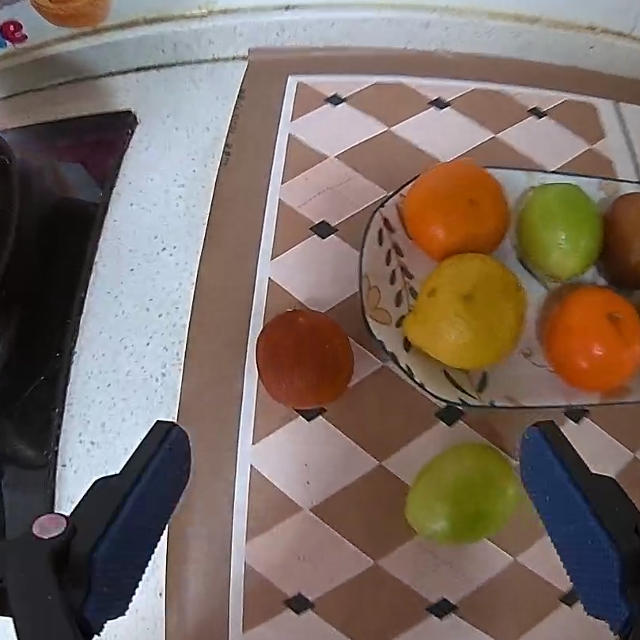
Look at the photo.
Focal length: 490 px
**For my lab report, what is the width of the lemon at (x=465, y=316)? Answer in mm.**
About 57mm

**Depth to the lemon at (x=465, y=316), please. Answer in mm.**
About 233mm

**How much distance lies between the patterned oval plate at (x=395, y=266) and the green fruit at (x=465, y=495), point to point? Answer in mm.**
About 144mm

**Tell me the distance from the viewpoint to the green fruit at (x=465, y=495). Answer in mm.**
About 219mm

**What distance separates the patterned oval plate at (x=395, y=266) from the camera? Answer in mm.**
About 300mm

